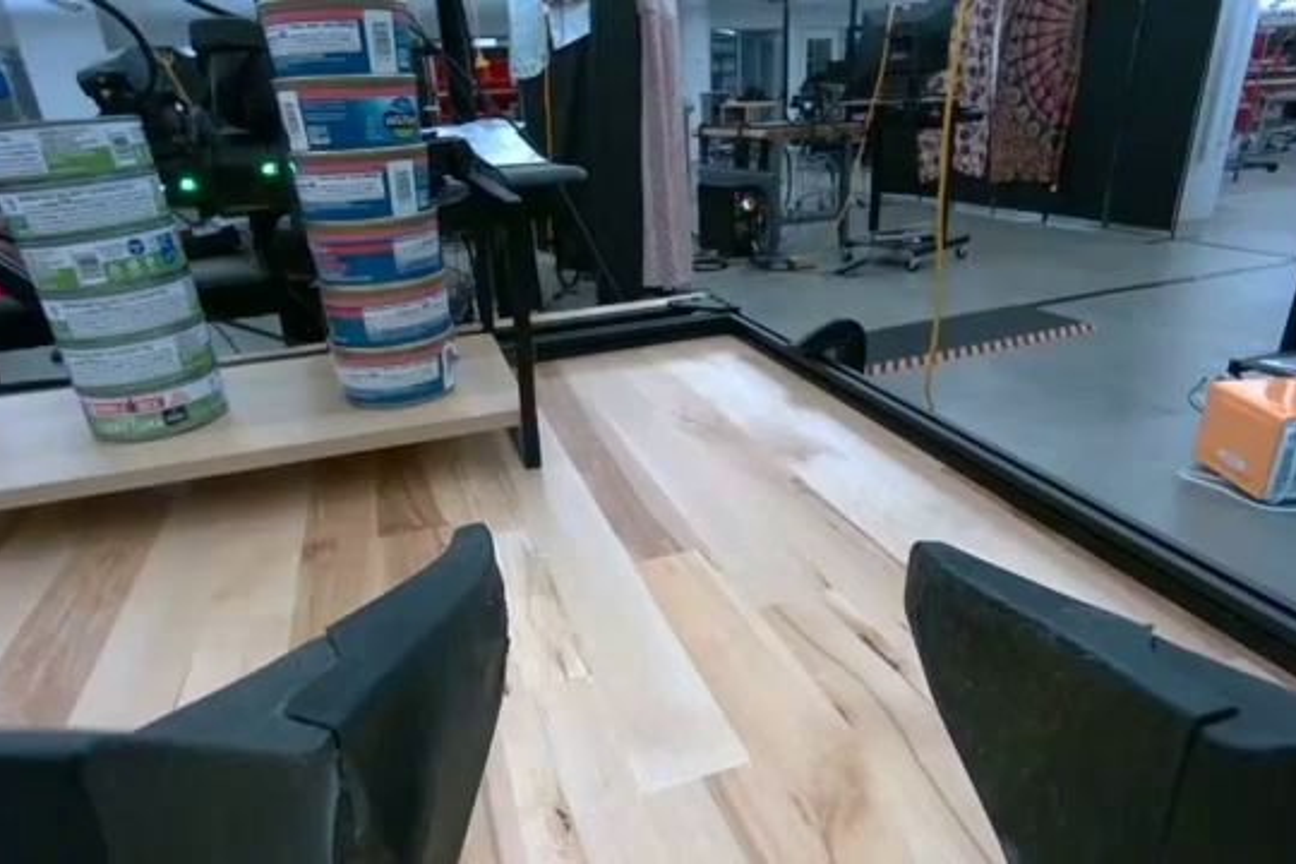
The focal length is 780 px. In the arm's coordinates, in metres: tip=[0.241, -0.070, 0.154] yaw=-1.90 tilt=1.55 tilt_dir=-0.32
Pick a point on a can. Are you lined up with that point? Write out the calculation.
Can: at (354, 111)
Where the gripper would land if lowered straight down: below the picture
Gap right in the picture ~ -0.180 m
Gap up in the picture ~ 0.394 m
Picture right, in the arm's axes = (cos(yaw), sin(yaw)) = (cos(-1.90), sin(-1.90)) = (-0.323, -0.946)
Picture up, in the arm's axes = (-sin(yaw), cos(yaw)) = (0.946, -0.323)
Move = gap right * picture right + gap up * picture up = -0.180 * (-0.323, -0.946) + 0.394 * (0.946, -0.323) = (0.431, 0.043) m
Target = tip + move = (0.241, -0.070) + (0.431, 0.043) = (0.672, -0.027) m
Length of the move = sqrt(0.431**2 + 0.043**2) = 0.433 m
Lined up (within 0.02 m)? 0.433 >= 0.02, so no
